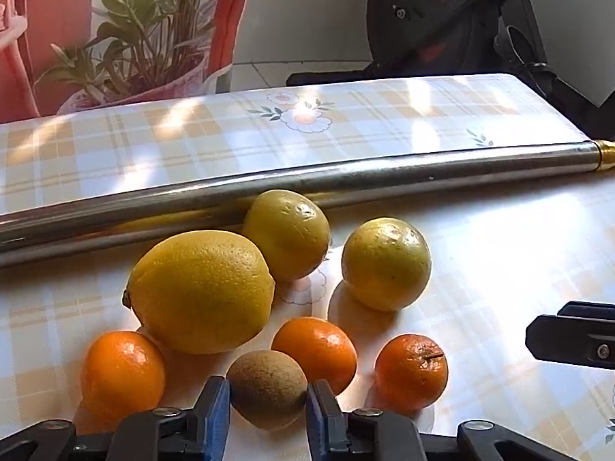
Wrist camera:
Distance of the long metal rod from the lens? Reply in plain English.
Answer: The depth is 25.2 centimetres.
Compare the brown kiwi with the exercise bike: which one is closer to the camera? Reply in plain English.
Answer: That's the brown kiwi.
Does the yellow fruit at pixel [200, 291] measure less than 10 centimetres from side to side?
Answer: Yes.
Need depth of the yellow fruit at pixel [200, 291] from the camera. Reply in plain English.
Answer: I'd say 20.9 centimetres.
